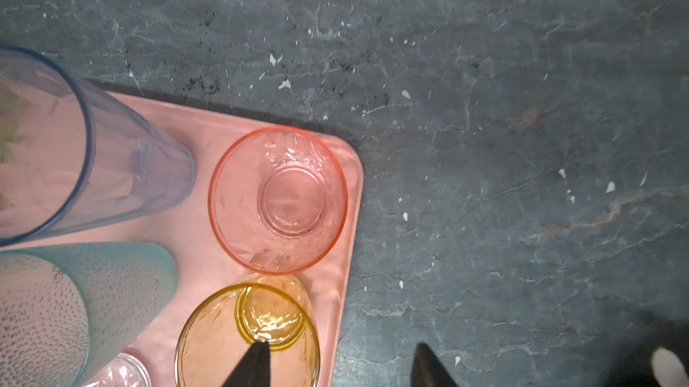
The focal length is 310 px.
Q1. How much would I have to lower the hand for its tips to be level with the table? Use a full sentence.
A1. The fingertips are 18.5 cm off the table.

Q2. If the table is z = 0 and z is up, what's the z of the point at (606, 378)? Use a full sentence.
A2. Measured up from the table, the point at (606, 378) is at 0.0 cm.

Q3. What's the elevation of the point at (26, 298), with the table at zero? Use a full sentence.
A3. Measured up from the table, the point at (26, 298) is at 12.0 cm.

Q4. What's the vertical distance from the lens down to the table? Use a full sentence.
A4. The lens's height over the table is 28.3 cm.

